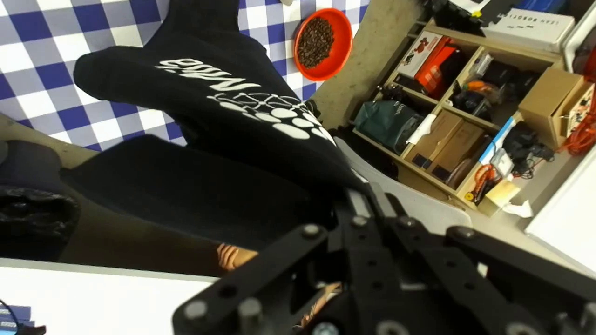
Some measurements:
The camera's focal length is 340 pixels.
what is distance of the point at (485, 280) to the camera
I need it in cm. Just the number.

9.2

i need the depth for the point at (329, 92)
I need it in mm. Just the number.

2069

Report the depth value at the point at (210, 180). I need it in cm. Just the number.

17.7

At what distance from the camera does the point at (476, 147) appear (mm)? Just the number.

1691

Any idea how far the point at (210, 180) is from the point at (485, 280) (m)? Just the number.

0.131

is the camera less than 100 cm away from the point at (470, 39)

no

